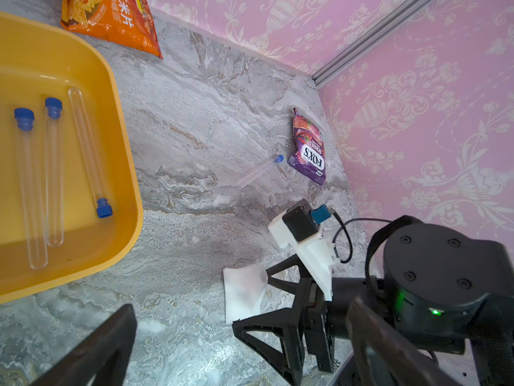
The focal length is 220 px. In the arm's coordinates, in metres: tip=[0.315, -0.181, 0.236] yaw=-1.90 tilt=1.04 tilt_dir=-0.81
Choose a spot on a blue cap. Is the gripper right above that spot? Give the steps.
Blue cap: pixel (105, 209)
Where the gripper would land: (128, 297)
Gap right in the image ≈ -0.044 m
Gap up in the image ≈ 0.089 m
Image right, in the arm's axes = (cos(yaw), sin(yaw)) = (cos(-1.90), sin(-1.90)) = (-0.323, -0.946)
Image up, in the arm's axes = (-sin(yaw), cos(yaw)) = (0.946, -0.323)
Move = gap right · image right + gap up · image up = -0.044 · (-0.323, -0.946) + 0.089 · (0.946, -0.323) = (0.098, 0.013) m
Target = tip + move = (0.315, -0.181) + (0.098, 0.013) = (0.413, -0.168) m
Length of the move = √(0.098² + 0.013²) = 0.099 m
Lined up (within 0.02 m)? 0.099 ≥ 0.02, so no
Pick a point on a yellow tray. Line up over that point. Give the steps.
Yellow tray: pixel (13, 58)
Where the gripper would land: (128, 297)
Gap right in the image ≈ -0.162 m
Gap up in the image ≈ 0.228 m
Image right, in the arm's axes = (cos(yaw), sin(yaw)) = (cos(-1.90), sin(-1.90)) = (-0.323, -0.946)
Image up, in the arm's axes = (-sin(yaw), cos(yaw)) = (0.946, -0.323)
Move = gap right · image right + gap up · image up = -0.162 · (-0.323, -0.946) + 0.228 · (0.946, -0.323) = (0.268, 0.080) m
Target = tip + move = (0.315, -0.181) + (0.268, 0.080) = (0.583, -0.101) m
Length of the move = √(0.268² + 0.080²) = 0.280 m
Lined up before moving (within 0.02 m)? 0.280 ≥ 0.02, so no
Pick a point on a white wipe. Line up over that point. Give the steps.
White wipe: pixel (244, 280)
Where the gripper would land: (128, 297)
Gap right in the image ≈ 0.175 m
Gap up in the image ≈ 0.020 m
Image right, in the arm's axes = (cos(yaw), sin(yaw)) = (cos(-1.90), sin(-1.90)) = (-0.323, -0.946)
Image up, in the arm's axes = (-sin(yaw), cos(yaw)) = (0.946, -0.323)
Move = gap right · image right + gap up · image up = 0.175 · (-0.323, -0.946) + 0.020 · (0.946, -0.323) = (-0.038, -0.172) m
Target = tip + move = (0.315, -0.181) + (-0.038, -0.172) = (0.277, -0.353) m
Length of the move = √((-0.038)² + (-0.172)²) = 0.176 m
Lined up before moving (within 0.02 m)? 0.176 ≥ 0.02, so no
